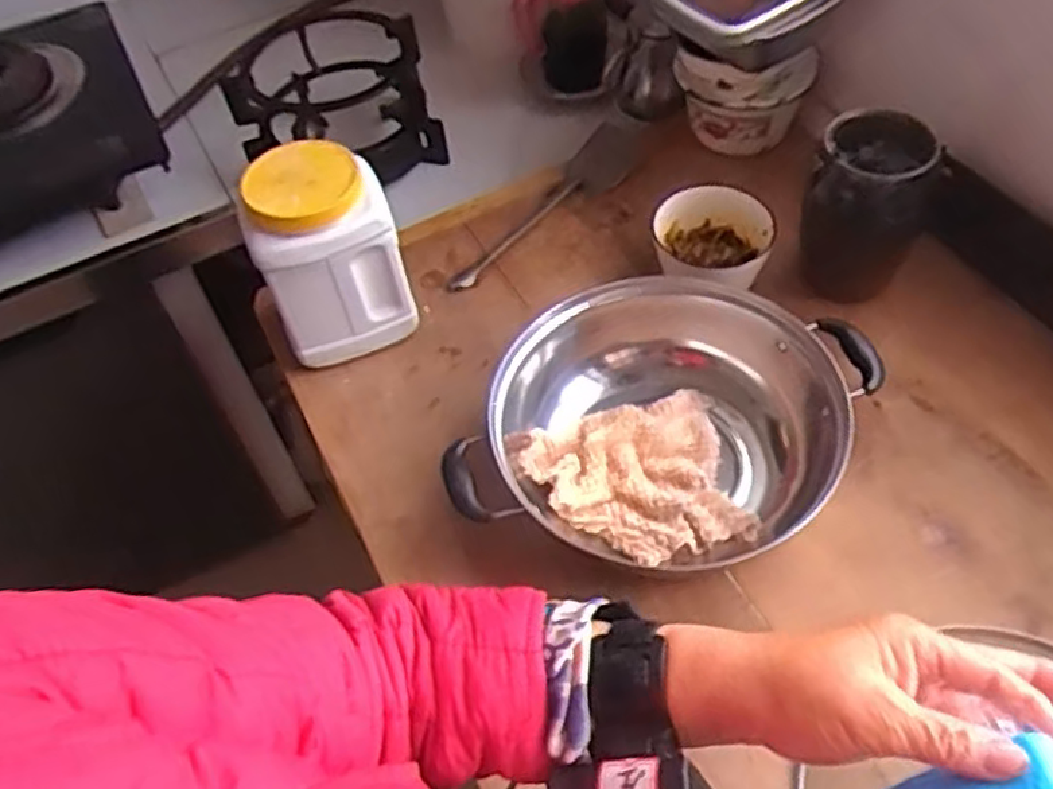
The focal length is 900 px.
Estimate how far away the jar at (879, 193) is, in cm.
80.6
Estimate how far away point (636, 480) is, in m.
0.706
